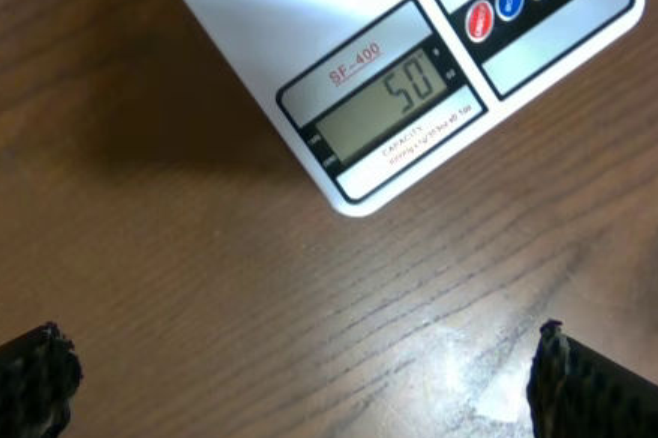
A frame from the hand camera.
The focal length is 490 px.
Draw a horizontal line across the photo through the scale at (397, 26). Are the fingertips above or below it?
The fingertips appear below the scale at (397, 26) in the photo.
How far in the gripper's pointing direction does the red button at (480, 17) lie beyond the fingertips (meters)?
0.131 m.
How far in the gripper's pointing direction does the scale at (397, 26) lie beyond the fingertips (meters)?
0.128 m.
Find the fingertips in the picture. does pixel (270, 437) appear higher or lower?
In the picture, pixel (270, 437) appears lower than the fingertips.
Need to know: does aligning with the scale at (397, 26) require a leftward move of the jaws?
nope
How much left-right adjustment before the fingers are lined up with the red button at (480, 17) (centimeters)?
That's 6.9 cm right.
